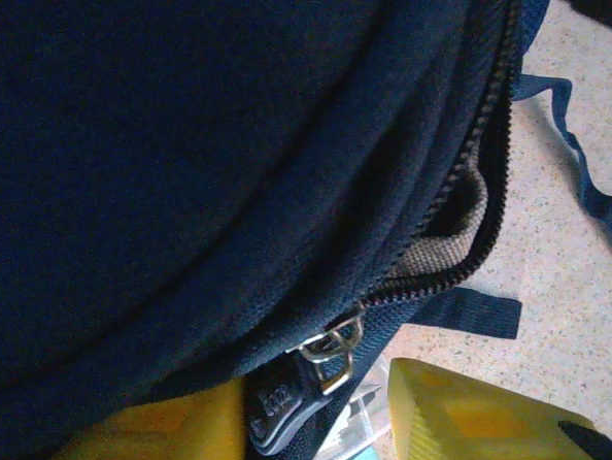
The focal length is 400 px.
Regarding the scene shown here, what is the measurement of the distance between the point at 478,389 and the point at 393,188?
1.61 inches

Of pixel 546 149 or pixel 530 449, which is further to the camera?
pixel 546 149

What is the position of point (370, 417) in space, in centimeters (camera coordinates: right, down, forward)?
(3.4, 9.8, 20.9)

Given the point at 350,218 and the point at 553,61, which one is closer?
the point at 350,218

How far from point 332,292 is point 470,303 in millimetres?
200

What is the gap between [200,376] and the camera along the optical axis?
0.064 m

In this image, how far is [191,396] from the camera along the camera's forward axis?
0.230ft

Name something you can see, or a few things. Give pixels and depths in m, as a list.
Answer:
- webbing strap (470, 314): 0.238 m

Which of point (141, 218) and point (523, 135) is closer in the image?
point (141, 218)

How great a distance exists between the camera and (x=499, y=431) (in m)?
0.068

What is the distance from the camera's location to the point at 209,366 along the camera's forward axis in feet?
0.210

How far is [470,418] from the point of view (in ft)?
0.230

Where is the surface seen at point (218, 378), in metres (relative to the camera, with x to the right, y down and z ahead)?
(-0.014, 0.024, 0.066)

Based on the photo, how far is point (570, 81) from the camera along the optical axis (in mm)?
266

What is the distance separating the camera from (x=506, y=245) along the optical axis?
0.834 feet

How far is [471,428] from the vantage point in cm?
7.1

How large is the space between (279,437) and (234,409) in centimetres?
1.4

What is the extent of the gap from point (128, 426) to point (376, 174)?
0.055 metres
